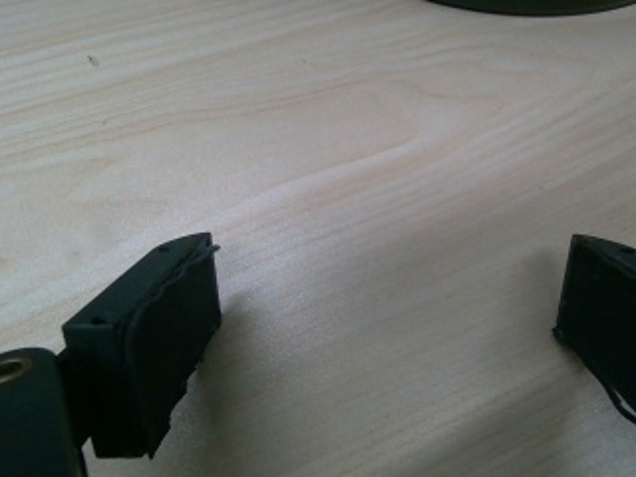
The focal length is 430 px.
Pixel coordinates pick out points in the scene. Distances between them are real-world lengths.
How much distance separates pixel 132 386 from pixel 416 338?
0.061m

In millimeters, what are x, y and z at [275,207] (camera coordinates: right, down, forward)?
(-11, -8, 119)

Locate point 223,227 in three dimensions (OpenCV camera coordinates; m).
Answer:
(-0.025, -0.003, 0.118)

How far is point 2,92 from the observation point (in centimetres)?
14.7

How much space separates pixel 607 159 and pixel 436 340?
76 mm

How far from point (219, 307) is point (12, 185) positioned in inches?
2.98

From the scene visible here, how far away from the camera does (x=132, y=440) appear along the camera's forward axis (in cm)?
6.6

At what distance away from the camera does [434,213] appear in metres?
0.115

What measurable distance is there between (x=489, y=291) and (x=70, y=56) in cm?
15.5

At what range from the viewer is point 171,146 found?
0.132 metres

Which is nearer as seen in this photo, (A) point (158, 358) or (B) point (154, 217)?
(A) point (158, 358)

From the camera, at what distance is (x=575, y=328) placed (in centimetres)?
8.6

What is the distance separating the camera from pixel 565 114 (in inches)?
5.01

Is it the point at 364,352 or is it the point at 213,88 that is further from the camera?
the point at 213,88

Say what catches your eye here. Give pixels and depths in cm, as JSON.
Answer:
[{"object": "table", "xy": [350, 128], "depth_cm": 13.0}]

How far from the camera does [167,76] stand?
0.479 feet

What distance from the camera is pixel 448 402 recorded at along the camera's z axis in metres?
0.093

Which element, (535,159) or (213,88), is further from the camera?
(213,88)
